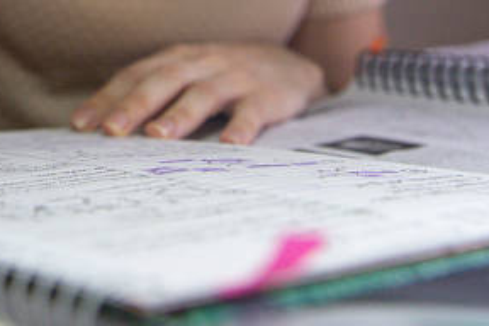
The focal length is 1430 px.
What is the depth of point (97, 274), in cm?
42.6
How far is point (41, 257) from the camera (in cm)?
44.1
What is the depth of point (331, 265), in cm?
44.1
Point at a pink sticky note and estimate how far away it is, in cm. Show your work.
Position in the image: (279, 265)
Edges: (223, 299), (320, 235)
Size in the image = sqrt((320 - 223)^2 + (299 - 235)^2) = 116 px
Physical size: about 3.6 cm
Depth = focal length * physical size / size in the image = 1430 * 3.6 / 116 = 44.4 cm
